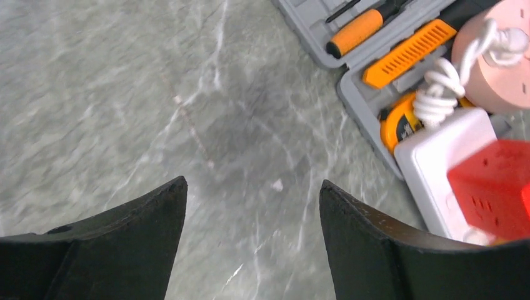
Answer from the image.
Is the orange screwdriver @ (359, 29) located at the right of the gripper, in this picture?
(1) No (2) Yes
2
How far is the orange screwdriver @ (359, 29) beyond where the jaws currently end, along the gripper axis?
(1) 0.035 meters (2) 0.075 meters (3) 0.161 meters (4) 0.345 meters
3
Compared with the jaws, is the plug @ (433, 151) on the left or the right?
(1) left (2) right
2
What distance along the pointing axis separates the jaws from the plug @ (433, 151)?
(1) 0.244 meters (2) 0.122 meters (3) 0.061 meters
3
